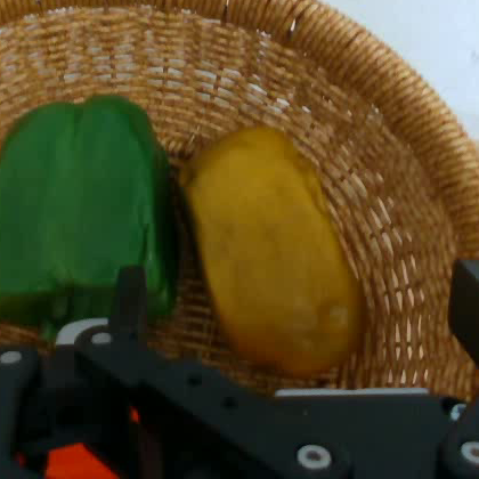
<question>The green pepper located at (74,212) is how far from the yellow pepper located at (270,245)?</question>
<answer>6.6 centimeters</answer>
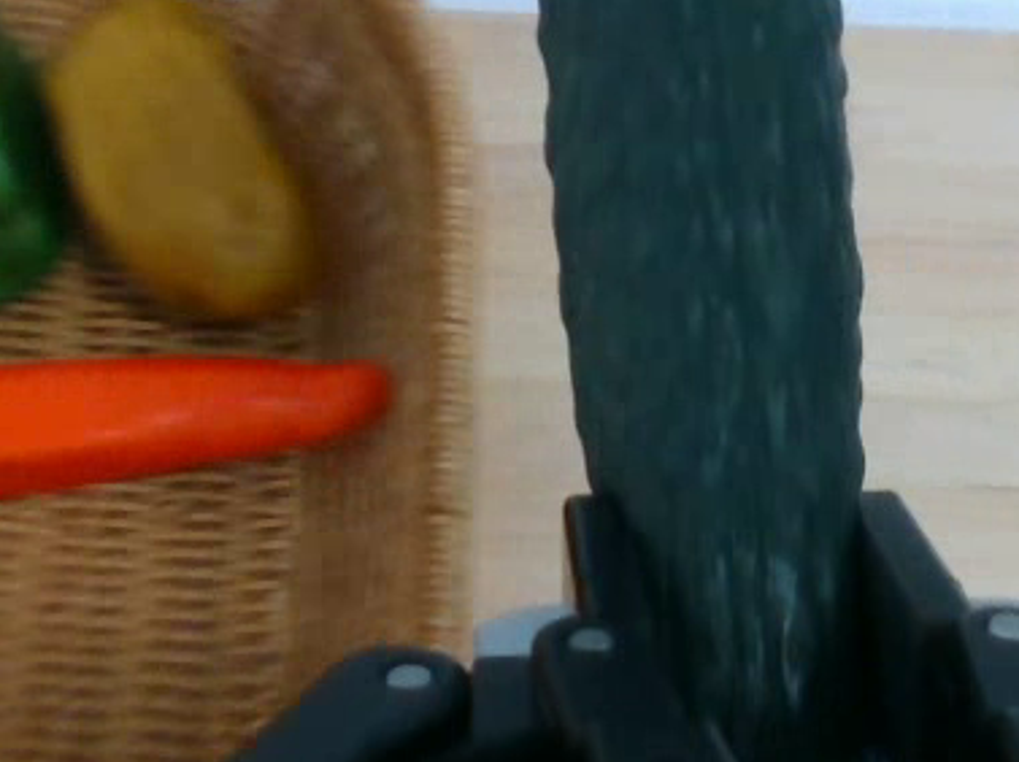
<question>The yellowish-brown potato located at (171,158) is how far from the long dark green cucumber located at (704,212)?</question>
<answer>25.3 centimeters</answer>
